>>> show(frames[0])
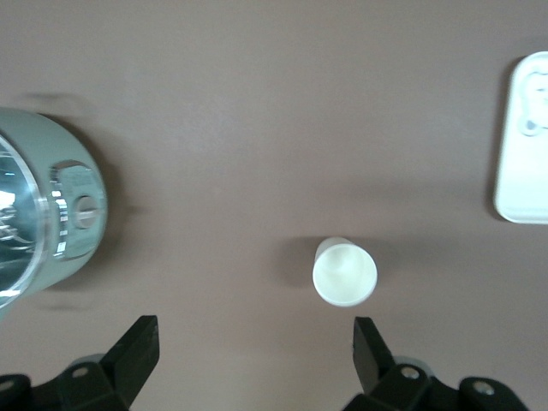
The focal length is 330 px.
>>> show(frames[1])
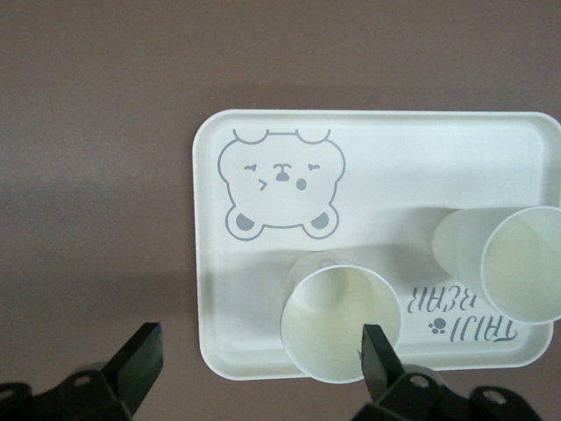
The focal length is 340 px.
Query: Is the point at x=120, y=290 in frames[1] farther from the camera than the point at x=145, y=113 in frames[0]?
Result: no
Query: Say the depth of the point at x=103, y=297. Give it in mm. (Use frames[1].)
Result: 282 mm
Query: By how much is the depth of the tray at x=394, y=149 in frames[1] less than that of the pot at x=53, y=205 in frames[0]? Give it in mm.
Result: 78 mm
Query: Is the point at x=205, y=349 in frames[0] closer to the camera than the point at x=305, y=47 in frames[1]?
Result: no
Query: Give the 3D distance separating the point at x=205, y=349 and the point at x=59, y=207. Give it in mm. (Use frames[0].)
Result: 297 mm
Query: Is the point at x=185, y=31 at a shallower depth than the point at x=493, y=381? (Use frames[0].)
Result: no
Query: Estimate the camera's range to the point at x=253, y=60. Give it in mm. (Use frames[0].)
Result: 445 mm
